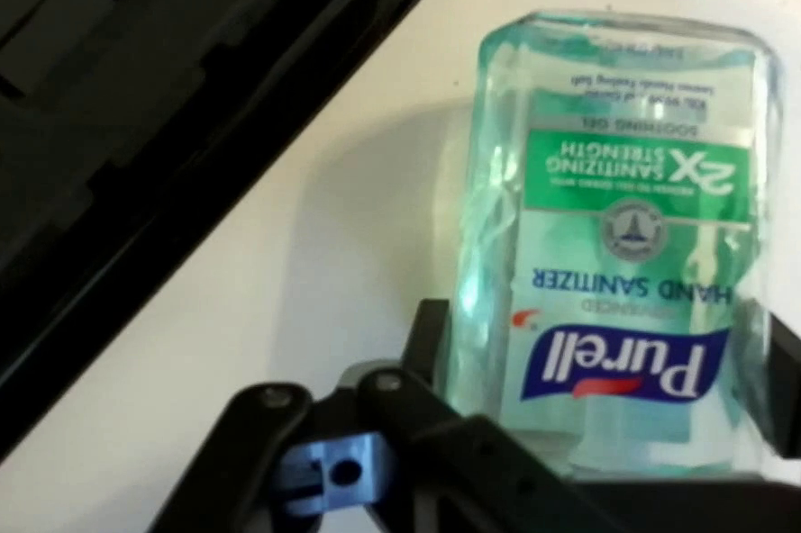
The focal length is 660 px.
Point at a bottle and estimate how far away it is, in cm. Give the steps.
Position in the image: (608, 320)
Endpoints: (462, 235), (762, 257)
Span in the image = √((762 - 462)² + (257 - 235)²) = 301 px
Physical span ≈ 6.5 cm
Depth = focal length × physical span / span in the image = 660 × 6.5 / 301 = 14.3 cm
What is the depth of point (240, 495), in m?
0.091
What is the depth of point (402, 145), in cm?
18.6
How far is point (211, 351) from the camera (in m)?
0.174
